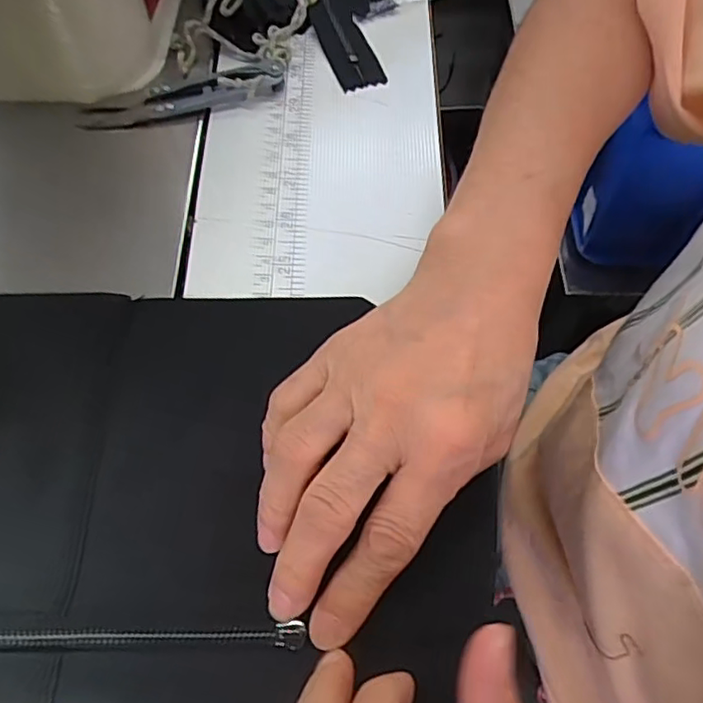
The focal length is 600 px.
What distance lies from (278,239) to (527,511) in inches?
8.19

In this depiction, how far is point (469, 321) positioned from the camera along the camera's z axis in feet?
0.695

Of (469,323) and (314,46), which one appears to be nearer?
(469,323)

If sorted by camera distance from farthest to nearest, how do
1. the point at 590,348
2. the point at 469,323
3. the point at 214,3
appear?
the point at 590,348
the point at 214,3
the point at 469,323

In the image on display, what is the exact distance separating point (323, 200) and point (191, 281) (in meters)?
0.074

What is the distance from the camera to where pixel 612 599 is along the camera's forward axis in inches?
10.41

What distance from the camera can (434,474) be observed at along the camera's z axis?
18.7 centimetres

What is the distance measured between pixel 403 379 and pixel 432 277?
50 mm

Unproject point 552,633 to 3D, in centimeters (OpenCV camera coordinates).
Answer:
(10.7, 15.0, 32.1)

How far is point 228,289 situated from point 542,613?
239 millimetres

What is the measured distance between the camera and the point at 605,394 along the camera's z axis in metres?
0.292

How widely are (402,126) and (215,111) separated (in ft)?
0.319

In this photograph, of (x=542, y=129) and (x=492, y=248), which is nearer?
(x=492, y=248)

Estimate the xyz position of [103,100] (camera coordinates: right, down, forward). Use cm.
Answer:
(-13.0, -13.1, 31.5)

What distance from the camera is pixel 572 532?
0.929 ft

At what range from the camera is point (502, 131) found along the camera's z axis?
253mm

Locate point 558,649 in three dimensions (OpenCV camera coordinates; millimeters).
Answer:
(109, 157, 317)

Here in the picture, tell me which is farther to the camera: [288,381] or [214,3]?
[214,3]

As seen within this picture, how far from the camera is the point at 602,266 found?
0.582 meters

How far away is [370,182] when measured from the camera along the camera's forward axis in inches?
11.66

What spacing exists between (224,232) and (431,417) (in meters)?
0.148

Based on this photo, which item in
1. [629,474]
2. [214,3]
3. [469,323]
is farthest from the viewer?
[214,3]

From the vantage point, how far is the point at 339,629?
0.643 ft
